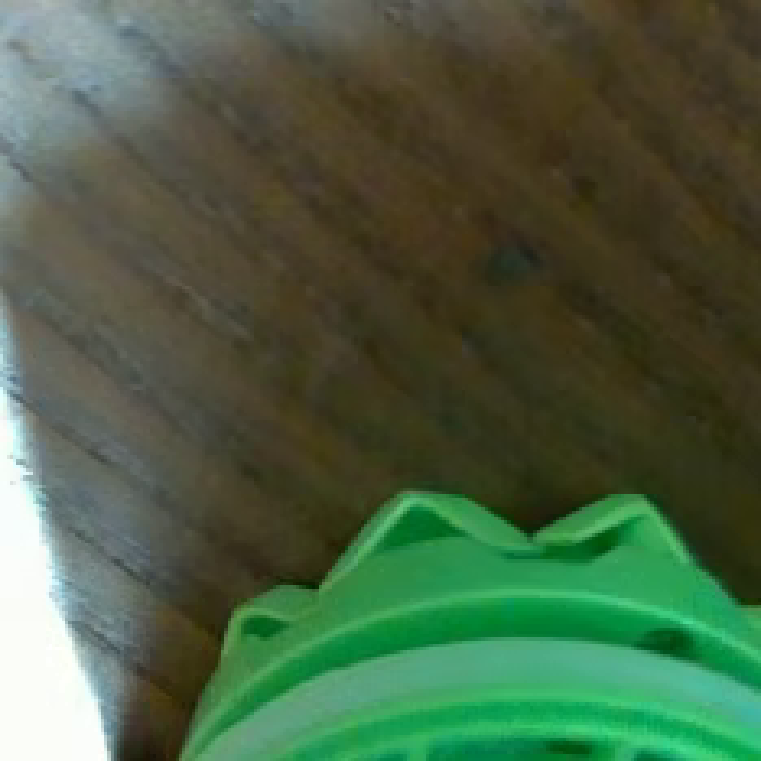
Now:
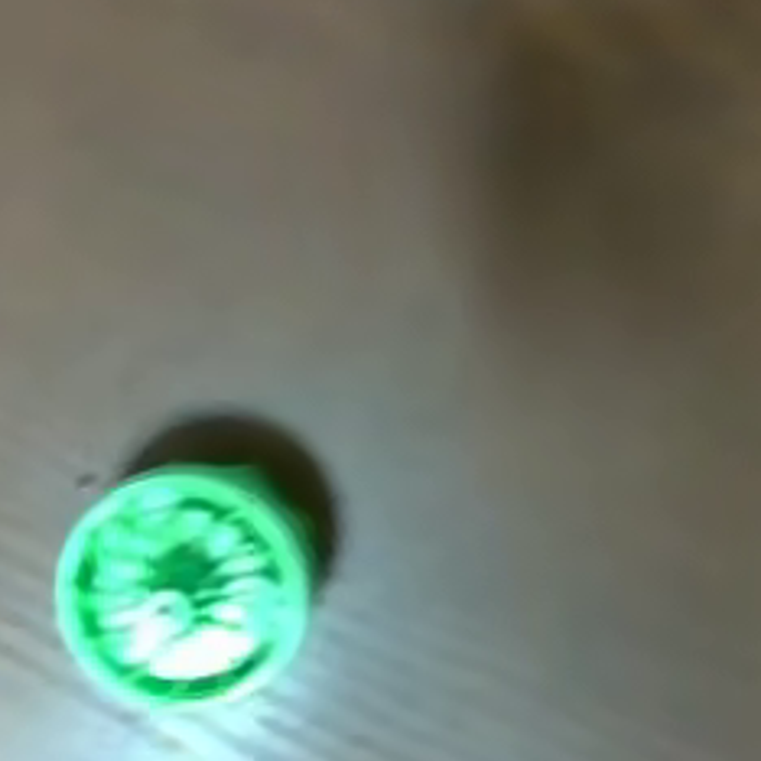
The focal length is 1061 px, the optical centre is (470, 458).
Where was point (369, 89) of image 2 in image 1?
out of view
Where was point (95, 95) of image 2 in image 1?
out of view
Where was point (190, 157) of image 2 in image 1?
out of view
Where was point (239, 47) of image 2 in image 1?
out of view
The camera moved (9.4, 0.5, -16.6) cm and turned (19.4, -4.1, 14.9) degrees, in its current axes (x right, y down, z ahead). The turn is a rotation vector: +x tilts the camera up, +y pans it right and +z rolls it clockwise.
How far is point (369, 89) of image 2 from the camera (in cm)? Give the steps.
Same point in image 1: out of view, so can't triangulate
Depth by eye ≈ 22.5 cm
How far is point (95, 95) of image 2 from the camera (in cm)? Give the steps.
Same point in image 1: out of view, so can't triangulate
Depth by eye ≈ 22.4 cm
